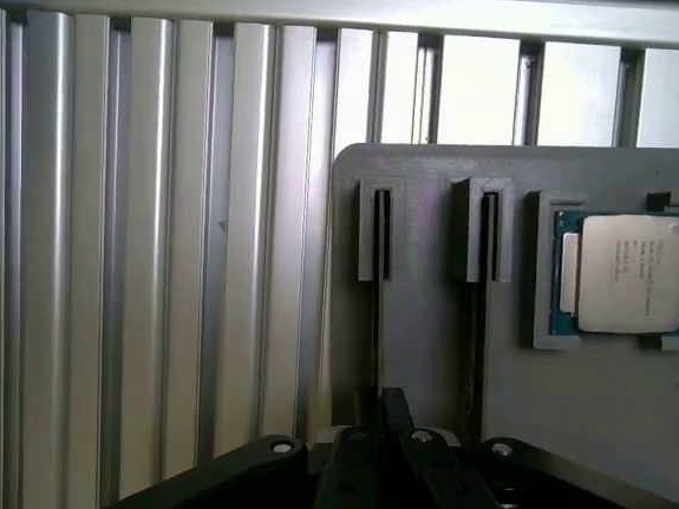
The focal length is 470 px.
Query: Can you measure the processor chip seen at column 626, row 273 to the holder plate seen at column 437, row 358? I need it in centimetres. Answer in JSON.
Result: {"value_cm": 7.3}
Query: How far does the processor chip seen at column 626, row 273 lie from the point of view of this shot? I need it in centimetres. Answer in JSON.
Result: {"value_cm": 16.2}
Query: Camera-to-holder plate seen at column 437, row 358 range? I need it in centimetres. Answer in JSON.
Result: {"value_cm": 17.6}
